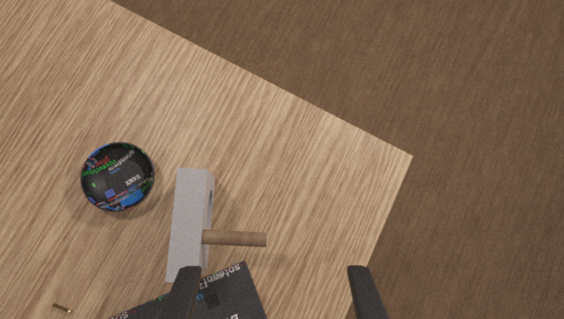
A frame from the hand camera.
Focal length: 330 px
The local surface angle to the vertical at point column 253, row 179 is 90 degrees.
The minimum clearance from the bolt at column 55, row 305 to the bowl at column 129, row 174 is 5.0 inches.
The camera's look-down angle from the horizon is 80 degrees.
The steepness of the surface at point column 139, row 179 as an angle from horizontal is 0 degrees.
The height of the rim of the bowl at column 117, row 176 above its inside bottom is 0.9 inches.
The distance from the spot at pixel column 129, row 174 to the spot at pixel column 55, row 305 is 6.9 inches.
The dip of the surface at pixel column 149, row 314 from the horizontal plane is 0 degrees.
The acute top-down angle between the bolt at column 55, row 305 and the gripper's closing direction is 24 degrees.
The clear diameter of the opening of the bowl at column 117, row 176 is 3.3 inches.
